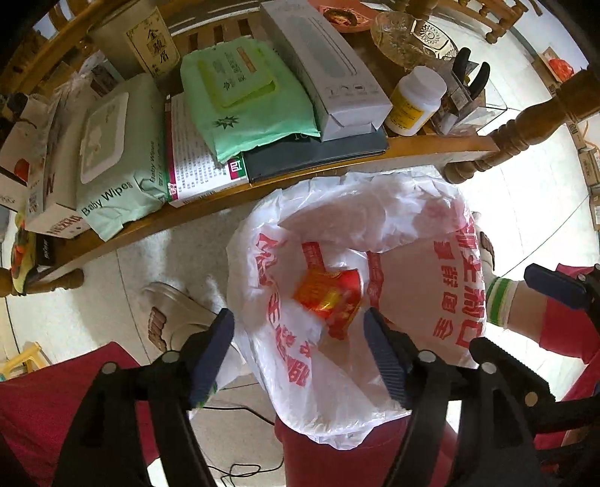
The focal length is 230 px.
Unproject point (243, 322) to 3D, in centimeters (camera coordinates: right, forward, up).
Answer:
(-4.3, 17.2, -5.6)

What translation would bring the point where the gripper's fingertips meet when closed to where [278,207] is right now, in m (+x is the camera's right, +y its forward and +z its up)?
(-0.015, 0.042, 0.068)

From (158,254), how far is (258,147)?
0.31m

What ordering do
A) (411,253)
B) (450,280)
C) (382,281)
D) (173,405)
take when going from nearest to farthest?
(173,405) < (450,280) < (411,253) < (382,281)

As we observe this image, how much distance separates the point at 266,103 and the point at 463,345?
1.030 ft

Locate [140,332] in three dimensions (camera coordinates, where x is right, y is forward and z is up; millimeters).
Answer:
(-332, 379, -170)

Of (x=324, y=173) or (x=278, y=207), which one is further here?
(x=324, y=173)

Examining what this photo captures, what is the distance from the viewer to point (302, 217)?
7.72 inches

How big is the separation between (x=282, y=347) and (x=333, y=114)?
224 mm

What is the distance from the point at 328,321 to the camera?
0.34 meters

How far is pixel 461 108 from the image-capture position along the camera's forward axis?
0.17 meters

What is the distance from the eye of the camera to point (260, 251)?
19.6cm

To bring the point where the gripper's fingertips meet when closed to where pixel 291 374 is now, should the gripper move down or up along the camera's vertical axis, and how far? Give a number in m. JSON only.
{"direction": "down", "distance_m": 0.090}

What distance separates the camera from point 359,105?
6.36 inches

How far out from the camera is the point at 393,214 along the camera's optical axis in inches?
8.68

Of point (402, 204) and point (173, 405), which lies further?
point (402, 204)

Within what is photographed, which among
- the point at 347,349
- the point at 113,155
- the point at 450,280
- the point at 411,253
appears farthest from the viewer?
the point at 347,349

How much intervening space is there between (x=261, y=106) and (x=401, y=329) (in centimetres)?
32.6

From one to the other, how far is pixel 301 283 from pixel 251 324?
16.7 cm

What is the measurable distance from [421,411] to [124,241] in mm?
320

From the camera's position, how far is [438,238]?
21.8 centimetres

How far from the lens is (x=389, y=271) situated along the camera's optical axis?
33.4 cm

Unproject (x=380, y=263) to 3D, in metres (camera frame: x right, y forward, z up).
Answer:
(0.129, 0.347, -0.018)

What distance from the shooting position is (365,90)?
0.533 feet

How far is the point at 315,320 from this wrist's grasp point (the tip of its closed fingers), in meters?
0.21

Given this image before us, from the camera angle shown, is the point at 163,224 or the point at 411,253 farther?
the point at 411,253

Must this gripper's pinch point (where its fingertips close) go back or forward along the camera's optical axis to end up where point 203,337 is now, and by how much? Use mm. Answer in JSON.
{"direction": "back", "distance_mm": 42}
